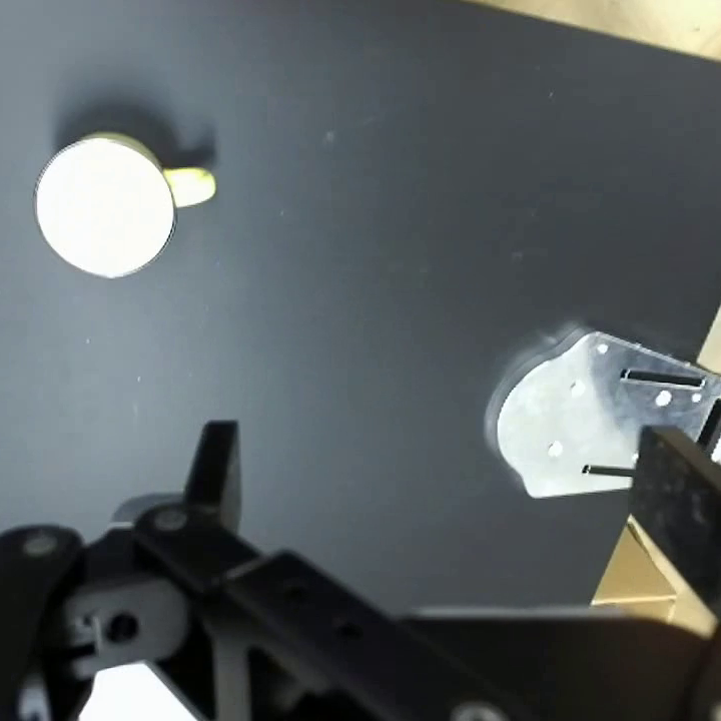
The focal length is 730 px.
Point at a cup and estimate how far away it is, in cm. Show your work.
Location: (110, 196)
Edge pixels: (64, 149), (165, 243)
Span in the image = √((165 − 64)² + (243 − 149)²) = 138 px
Real span ≈ 9.0 cm
Depth = focal length × real span / span in the image = 730 × 9.0 / 138 = 47.6 cm
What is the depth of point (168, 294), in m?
0.633
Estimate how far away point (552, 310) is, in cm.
71.6
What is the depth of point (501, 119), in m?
0.624
